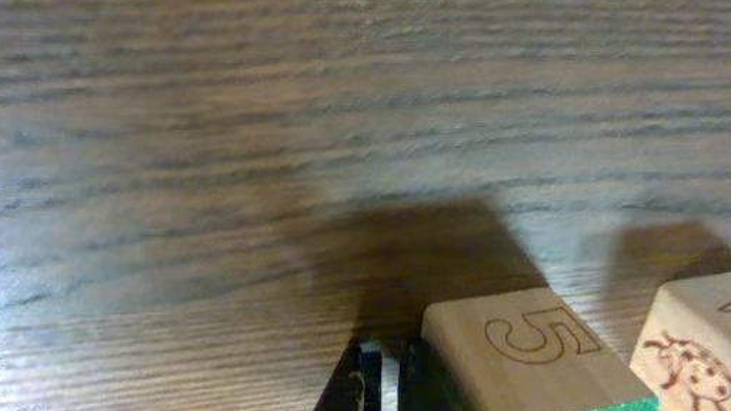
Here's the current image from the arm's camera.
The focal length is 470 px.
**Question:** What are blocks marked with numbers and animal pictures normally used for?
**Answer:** They are normally used by young children for playing, stacking and learning.

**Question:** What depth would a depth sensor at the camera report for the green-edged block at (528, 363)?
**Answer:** 0.081 metres

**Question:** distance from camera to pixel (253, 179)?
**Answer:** 0.075 metres

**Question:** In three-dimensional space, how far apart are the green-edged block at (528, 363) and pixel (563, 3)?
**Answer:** 0.061 metres

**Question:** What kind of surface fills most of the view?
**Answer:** It is a dark brown surface with a streaky wood grain.

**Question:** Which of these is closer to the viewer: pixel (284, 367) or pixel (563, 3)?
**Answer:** Pixel (563, 3)

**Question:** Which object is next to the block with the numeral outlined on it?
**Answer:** Another wooden block, with a spotted animal drawn on it, is next to it.

